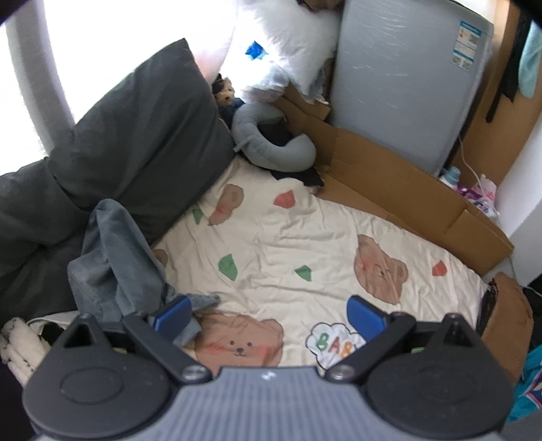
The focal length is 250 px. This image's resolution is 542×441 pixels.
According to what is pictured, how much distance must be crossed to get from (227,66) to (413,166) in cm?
69.2

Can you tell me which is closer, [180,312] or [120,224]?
[180,312]

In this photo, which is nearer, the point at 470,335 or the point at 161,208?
the point at 470,335

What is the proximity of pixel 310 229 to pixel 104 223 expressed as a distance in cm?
56.0

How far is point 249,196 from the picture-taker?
0.745 m

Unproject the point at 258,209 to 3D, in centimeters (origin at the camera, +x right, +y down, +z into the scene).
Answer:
(-3.5, -9.7, 73.9)

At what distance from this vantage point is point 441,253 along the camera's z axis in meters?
0.716

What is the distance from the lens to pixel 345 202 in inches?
33.97

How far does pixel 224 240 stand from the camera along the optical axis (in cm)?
70.9

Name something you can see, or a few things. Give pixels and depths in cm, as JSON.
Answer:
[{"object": "grey neck pillow", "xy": [271, 152], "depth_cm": 67.5}, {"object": "crumpled grey-blue garment", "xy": [115, 261], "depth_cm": 44.9}]

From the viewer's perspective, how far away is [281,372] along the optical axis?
0.062m

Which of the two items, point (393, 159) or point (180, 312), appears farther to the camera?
point (393, 159)

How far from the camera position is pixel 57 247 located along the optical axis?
0.433 meters

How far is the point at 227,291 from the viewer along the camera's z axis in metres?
0.626

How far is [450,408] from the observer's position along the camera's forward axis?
3.8 cm

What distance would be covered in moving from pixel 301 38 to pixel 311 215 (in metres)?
0.551

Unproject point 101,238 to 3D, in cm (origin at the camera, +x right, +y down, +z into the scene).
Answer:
(-35.3, -0.8, 43.7)

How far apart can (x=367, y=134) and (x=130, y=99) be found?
0.704m
